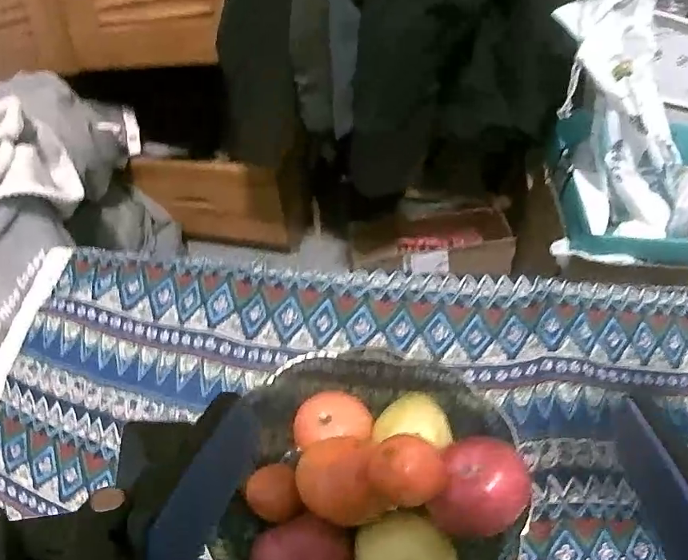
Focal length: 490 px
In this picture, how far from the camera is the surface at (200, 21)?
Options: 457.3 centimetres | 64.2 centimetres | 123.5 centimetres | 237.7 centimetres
64.2 centimetres
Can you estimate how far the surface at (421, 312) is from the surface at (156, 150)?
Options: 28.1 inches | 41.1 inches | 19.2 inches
28.1 inches
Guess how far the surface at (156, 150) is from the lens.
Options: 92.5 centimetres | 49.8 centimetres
92.5 centimetres
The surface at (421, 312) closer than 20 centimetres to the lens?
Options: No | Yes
No
